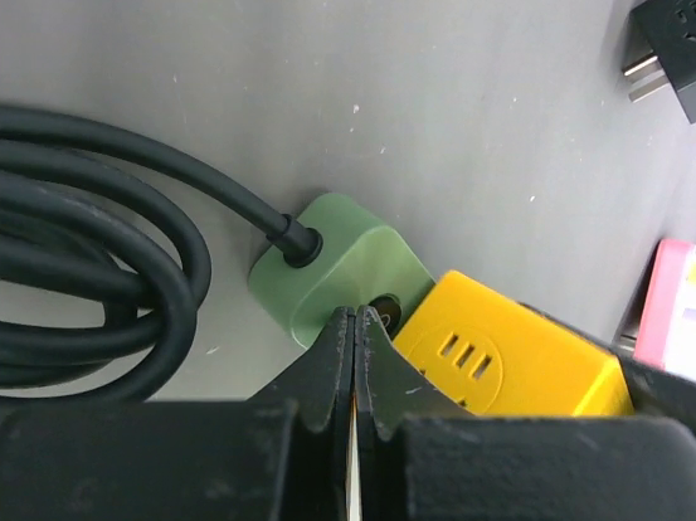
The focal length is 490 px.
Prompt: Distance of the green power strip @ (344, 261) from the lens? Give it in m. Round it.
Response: Roughly 0.14 m from the viewpoint.

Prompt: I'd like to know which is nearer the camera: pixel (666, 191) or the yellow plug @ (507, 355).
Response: The yellow plug @ (507, 355) is in front.

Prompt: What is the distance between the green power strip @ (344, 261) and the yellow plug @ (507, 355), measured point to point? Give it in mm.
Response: I'd say 53 mm.

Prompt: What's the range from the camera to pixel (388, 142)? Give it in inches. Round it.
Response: Somewhere near 7 in.

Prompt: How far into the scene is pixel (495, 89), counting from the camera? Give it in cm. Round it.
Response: Close to 21 cm.

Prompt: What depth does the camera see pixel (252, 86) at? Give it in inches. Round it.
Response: Depth: 5 in.

